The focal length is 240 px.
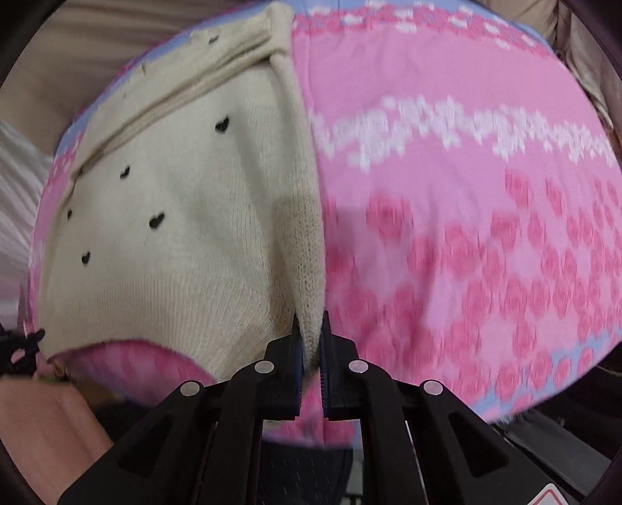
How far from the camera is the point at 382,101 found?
0.555 ft

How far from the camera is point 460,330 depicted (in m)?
0.13

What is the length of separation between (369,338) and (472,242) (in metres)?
0.10

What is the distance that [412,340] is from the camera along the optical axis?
136mm

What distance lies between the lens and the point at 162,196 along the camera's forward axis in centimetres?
15.6

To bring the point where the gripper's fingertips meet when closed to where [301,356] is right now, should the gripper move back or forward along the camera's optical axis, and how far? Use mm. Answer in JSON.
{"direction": "back", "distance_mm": 44}

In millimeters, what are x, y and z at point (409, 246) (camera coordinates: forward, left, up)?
(148, -66, 10)

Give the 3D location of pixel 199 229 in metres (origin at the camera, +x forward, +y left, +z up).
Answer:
(0.149, 0.074, 0.022)

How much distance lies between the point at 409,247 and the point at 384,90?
5.84 inches

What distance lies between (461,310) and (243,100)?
232 millimetres

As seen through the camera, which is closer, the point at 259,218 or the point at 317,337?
the point at 317,337

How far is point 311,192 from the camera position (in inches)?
4.95

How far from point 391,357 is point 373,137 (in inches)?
6.35

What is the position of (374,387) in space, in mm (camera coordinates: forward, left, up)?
(66, -20, -39)

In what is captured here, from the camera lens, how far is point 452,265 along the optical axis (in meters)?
0.14

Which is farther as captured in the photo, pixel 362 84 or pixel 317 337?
pixel 362 84

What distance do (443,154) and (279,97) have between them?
135 mm

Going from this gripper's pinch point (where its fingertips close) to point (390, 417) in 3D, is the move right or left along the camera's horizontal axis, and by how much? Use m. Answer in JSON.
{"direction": "right", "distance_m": 0.021}

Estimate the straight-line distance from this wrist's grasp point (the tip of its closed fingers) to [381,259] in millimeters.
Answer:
63

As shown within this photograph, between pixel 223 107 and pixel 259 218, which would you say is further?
pixel 223 107

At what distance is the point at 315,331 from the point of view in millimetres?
100

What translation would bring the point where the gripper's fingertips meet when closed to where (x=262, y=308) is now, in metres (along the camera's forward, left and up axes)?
(0.002, 0.027, 0.010)

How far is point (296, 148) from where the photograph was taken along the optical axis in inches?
5.34

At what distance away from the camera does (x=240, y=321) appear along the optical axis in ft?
0.43

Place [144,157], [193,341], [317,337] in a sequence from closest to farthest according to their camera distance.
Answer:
[317,337] < [193,341] < [144,157]

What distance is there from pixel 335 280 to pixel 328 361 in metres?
0.08

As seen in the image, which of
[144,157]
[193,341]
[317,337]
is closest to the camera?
[317,337]
